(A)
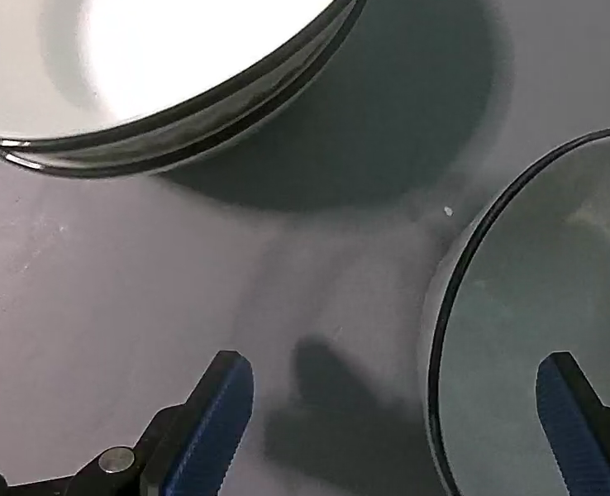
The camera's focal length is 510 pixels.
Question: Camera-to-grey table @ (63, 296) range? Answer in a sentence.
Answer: The range from the camera to the grey table @ (63, 296) is 143 millimeters.

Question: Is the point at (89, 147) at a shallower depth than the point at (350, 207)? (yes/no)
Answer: Yes

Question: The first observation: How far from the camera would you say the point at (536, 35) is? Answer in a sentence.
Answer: The estimated depth of the point at (536, 35) from the camera is 152 millimeters.

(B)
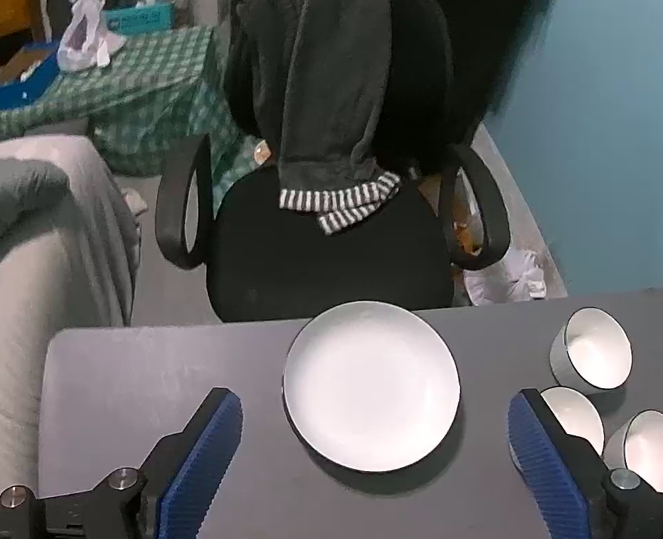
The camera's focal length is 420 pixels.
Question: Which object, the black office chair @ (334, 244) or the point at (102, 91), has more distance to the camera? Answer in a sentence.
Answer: For the black office chair @ (334, 244) versus the point at (102, 91), the deeper object is the point at (102, 91).

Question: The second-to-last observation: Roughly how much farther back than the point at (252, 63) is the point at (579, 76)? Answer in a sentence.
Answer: Relative to the camera, the point at (579, 76) is deeper than the point at (252, 63) by 78 millimeters.

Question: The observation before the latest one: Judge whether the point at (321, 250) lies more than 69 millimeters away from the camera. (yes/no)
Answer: Yes

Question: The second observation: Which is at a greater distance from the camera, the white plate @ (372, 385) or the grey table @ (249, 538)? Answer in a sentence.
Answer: Given the white plate @ (372, 385) and the grey table @ (249, 538), the farther one from the lens is the white plate.

